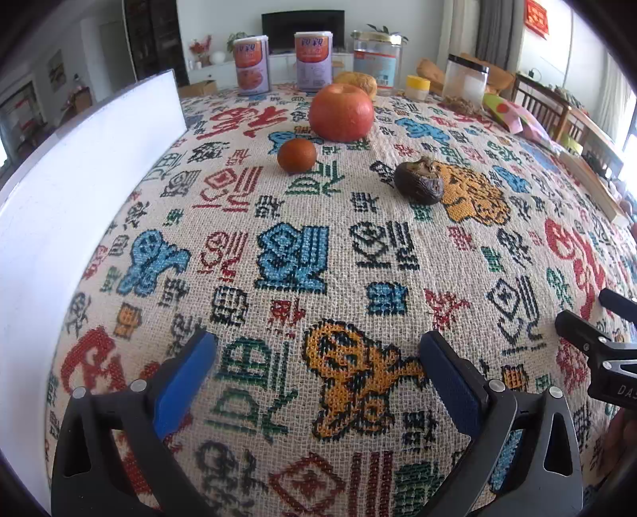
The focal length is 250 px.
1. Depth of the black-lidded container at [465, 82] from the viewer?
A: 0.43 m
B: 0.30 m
B
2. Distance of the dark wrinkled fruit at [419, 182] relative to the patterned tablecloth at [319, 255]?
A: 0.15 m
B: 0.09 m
B
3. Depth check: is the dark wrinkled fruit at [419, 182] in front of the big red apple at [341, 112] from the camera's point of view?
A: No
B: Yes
B
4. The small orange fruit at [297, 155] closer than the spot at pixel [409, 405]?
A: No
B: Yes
A
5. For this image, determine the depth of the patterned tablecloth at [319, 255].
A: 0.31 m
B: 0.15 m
B
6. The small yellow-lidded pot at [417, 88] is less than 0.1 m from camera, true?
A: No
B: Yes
A
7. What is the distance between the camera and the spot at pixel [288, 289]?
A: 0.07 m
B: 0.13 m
B
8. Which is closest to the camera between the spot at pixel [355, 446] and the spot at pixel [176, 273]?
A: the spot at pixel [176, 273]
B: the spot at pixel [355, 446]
B
